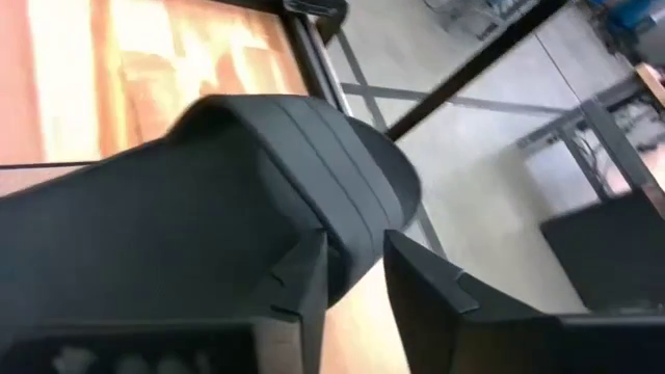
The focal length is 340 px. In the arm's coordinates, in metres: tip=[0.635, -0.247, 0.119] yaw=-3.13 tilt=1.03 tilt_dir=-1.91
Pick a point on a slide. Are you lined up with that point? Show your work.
Slide: at (348, 255)
Spot straight below the gripper: (335, 260)
Offset right in the picture ≈ 0.005 m
Offset up in the picture ≈ 0.003 m
Picture right, in the arm's axes = (cos(yaw), sin(yaw)) = (cos(-3.13), sin(-3.13)) = (-1.000, -0.012)
Picture up, in the arm's axes = (-sin(yaw), cos(yaw)) = (0.012, -1.000)
Move = offset right × picture right + offset up × picture up = 0.005 × (-1.000, -0.012) + 0.003 × (0.012, -1.000) = (-0.005, -0.003) m
New position = tip + move = (0.635, -0.247) + (-0.005, -0.003) = (0.630, -0.250) m
Distance to move = √((-0.005)² + (-0.003)²) = 0.006 m
Lined up (within 0.02 m)? 0.006 < 0.02, so yes
